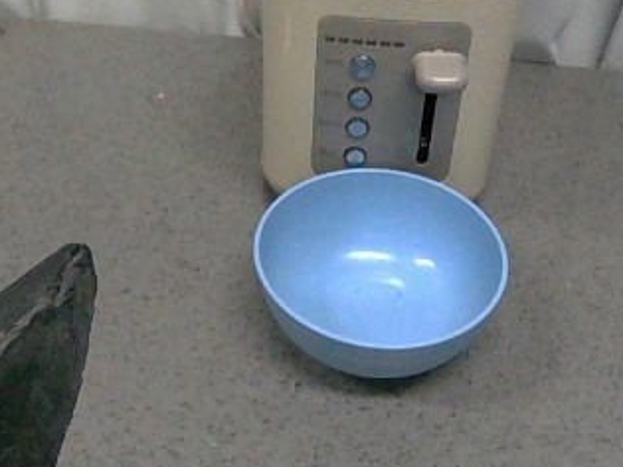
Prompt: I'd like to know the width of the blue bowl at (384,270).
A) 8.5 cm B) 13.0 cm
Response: B)

